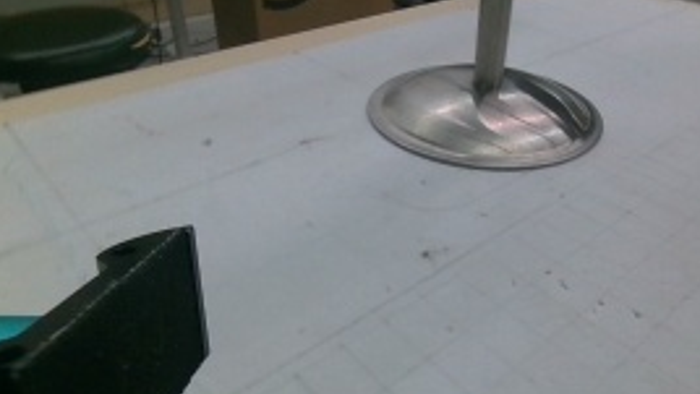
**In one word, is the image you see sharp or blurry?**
Blurry

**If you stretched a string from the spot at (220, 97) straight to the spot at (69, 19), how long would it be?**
From the spot at (220, 97) to the spot at (69, 19) it is 0.953 metres.

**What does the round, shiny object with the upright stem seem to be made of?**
It seems to be made of metal.

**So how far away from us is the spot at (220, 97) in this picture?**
The z-distance from the camera to the spot at (220, 97) is 0.387 metres.

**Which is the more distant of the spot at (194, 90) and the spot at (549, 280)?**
Depth comparison of the spot at (194, 90) and the spot at (549, 280): the farther is the spot at (194, 90).

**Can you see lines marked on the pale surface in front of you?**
Yes, there are faint lines across the pale surface.

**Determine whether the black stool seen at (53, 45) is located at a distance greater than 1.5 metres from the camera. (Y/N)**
N

